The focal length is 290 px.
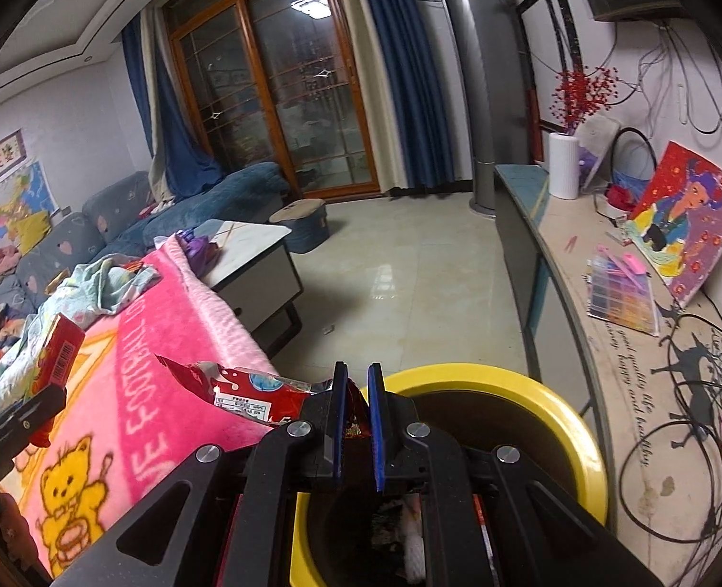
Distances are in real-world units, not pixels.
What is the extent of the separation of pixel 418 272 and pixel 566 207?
75.8 cm

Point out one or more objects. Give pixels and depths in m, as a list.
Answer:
- red wrapper (250, 397): 0.114 m
- pink blanket (136, 406): 0.244 m

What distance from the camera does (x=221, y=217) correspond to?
1.62 m

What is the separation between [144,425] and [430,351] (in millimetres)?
871

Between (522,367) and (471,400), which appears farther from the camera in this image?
(522,367)

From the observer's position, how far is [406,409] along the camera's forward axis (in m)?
0.09

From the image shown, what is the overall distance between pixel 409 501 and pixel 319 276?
1.23m

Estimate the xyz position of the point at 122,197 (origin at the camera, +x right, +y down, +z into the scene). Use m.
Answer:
(-2.404, -0.995, 2.105)

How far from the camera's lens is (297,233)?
5.390ft

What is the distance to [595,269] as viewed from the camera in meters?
0.41

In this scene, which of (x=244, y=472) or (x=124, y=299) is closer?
(x=244, y=472)

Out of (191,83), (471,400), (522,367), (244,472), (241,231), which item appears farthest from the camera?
(191,83)

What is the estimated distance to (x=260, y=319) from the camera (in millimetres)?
972

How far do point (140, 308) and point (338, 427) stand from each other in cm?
54.2

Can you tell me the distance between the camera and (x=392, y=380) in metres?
0.28

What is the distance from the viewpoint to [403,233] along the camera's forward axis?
1.66 metres

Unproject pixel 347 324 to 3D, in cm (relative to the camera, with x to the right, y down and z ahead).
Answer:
(-5.3, 12.0, 114.9)

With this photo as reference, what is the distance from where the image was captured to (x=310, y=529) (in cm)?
18.7
